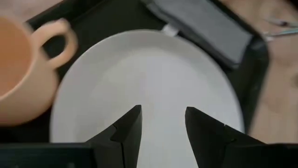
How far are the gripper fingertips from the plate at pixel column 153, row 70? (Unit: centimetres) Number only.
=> 15.1
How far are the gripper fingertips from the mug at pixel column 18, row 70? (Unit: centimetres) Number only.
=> 19.9
